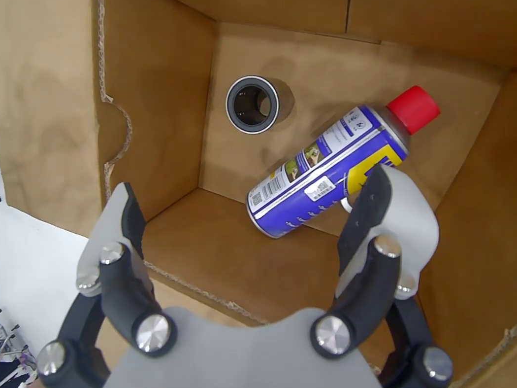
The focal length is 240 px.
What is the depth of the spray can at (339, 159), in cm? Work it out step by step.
Real size ≈ 19.8 cm
Endpoints: (250, 218), (432, 99)
Size in pixels = √((432 - 250)² + (218 - 99)²) = 217 px
Depth = focal length × real size / size in pixels = 240 × 19.8 / 217 = 21.9 cm
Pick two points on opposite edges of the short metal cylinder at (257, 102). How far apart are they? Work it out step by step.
Real size ≈ 4.9 cm
Endpoints: (242, 77), (272, 125)
Size in pixels = √((272 - 242)² + (125 - 77)²) = 57 px
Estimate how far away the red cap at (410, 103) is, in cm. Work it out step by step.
Real size ≈ 3.3 cm
Endpoints: (401, 93), (426, 123)
Size in pixels = √((426 - 401)² + (123 - 93)²) = 39 px
Depth = focal length × real size / size in pixels = 240 × 3.3 / 39 = 20.3 cm
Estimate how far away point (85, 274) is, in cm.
7.7
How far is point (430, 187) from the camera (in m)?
0.241
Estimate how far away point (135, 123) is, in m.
0.202
